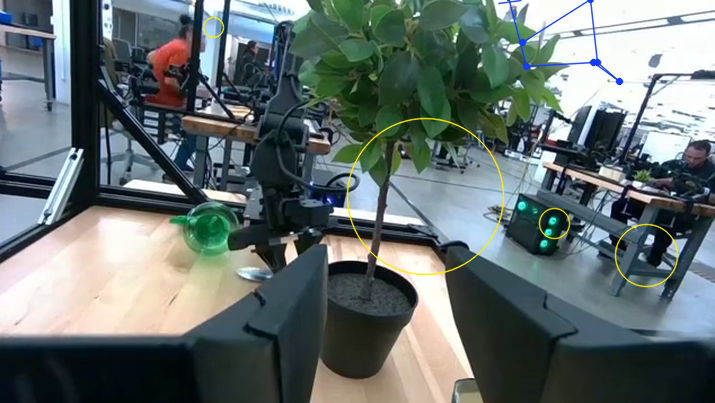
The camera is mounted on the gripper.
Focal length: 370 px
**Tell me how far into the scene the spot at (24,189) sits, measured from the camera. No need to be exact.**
about 66cm

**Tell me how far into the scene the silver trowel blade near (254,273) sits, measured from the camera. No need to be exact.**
about 57cm

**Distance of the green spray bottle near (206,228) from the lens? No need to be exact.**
about 60cm

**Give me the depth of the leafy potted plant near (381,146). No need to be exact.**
about 30cm

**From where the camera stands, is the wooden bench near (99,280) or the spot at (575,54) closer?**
the wooden bench near (99,280)

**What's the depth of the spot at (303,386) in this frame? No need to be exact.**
about 8cm

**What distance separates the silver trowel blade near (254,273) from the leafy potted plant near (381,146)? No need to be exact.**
about 36cm

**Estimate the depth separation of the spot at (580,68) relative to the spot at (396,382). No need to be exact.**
about 431cm

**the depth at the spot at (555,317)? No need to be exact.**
about 6cm

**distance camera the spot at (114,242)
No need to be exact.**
about 58cm

